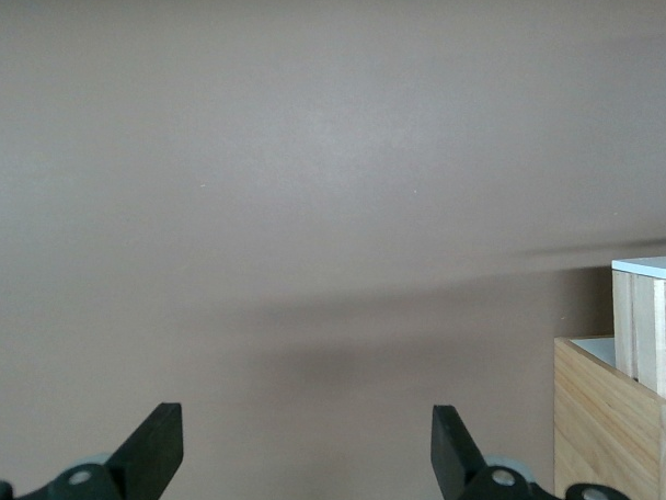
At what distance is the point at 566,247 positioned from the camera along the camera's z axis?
1.780ft

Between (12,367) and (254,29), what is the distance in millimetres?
564

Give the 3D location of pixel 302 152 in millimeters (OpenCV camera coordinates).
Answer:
(-38, -123, 539)

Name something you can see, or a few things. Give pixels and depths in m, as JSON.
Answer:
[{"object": "drawer", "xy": [606, 425], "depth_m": 0.451}]

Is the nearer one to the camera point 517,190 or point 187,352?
point 517,190

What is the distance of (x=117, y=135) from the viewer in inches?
21.45

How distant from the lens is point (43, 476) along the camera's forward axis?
1.990 feet

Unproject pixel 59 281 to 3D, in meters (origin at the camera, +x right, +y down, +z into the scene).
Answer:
(-0.370, 0.042, 0.572)

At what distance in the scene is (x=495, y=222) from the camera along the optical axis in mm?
542

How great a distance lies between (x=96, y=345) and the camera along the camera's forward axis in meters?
0.581

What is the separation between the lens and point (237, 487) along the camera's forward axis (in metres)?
0.598

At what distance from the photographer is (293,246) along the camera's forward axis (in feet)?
1.821

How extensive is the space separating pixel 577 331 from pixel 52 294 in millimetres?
709

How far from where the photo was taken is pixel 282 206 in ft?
1.802

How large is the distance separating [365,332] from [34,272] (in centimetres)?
45.4

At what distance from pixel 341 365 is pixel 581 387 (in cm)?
29.4
